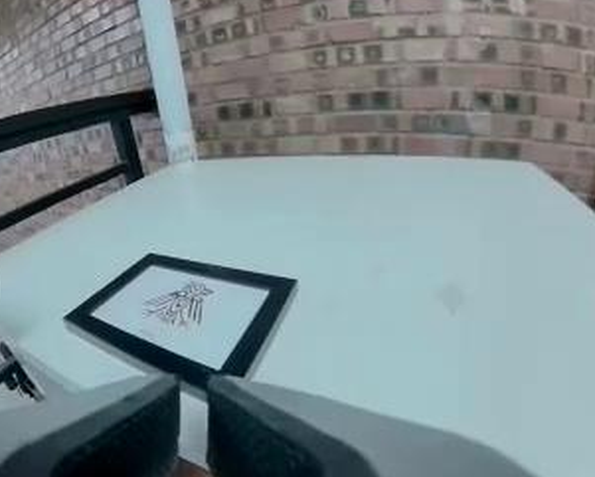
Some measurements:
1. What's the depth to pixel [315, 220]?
0.373 m
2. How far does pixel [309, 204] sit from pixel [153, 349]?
0.292 m
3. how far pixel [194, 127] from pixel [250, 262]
0.813 m
